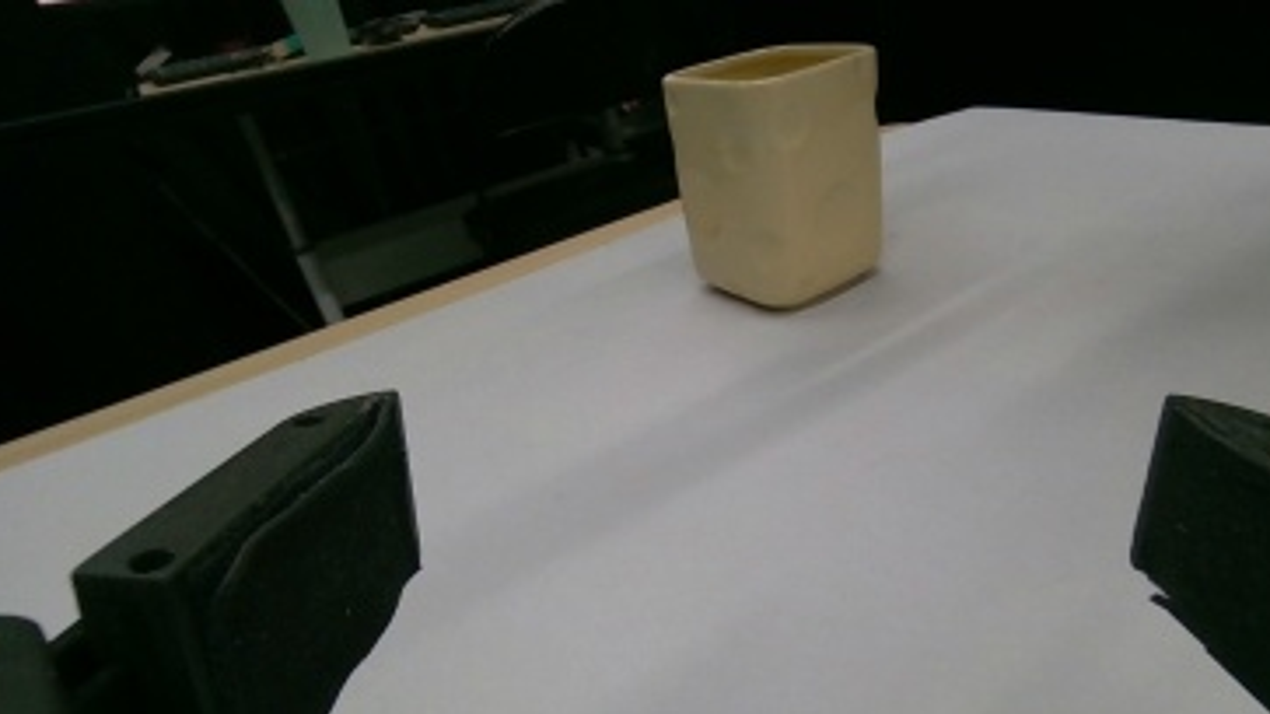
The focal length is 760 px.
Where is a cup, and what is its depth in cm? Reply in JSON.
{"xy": [774, 131], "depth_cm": 32.9}
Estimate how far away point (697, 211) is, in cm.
38.1
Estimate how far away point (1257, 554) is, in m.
0.075
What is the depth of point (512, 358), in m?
0.377
